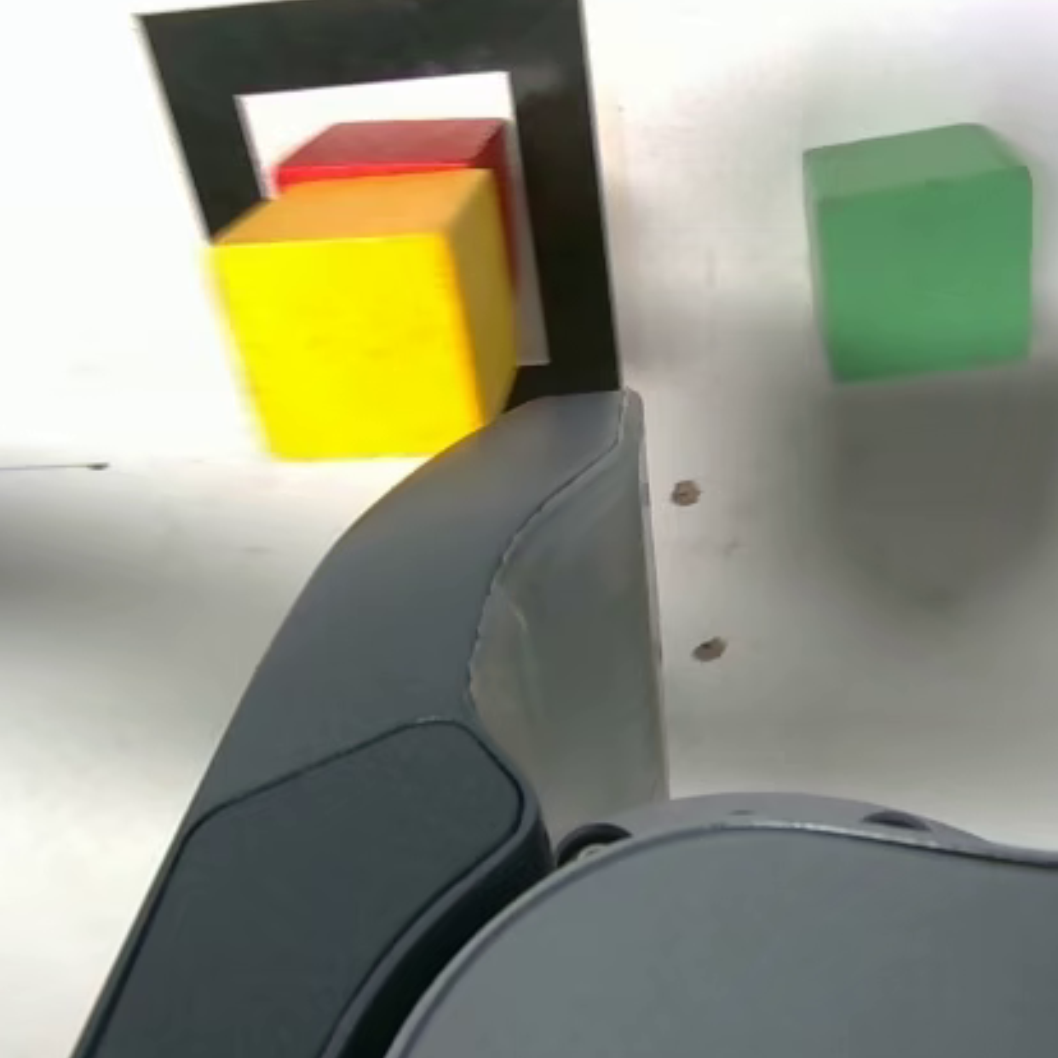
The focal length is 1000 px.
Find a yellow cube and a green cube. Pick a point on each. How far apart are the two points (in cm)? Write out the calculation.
Yellow cube: pixel (366, 307), depth ≈ 16.3 cm
Green cube: pixel (923, 254), depth ≈ 19.5 cm
Gap in the image plane ≈ 10.2 cm
Depth gap = 19.5 - 16.3 = 3.2 cm
Distance = √(gap in the image plane² + depth gap²) = √(10.2² + 3.2²) = 10.7 cm
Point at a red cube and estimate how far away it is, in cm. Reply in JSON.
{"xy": [399, 144], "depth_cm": 20.5}
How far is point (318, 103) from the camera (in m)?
0.223
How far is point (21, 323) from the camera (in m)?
0.256
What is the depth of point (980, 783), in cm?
32.5
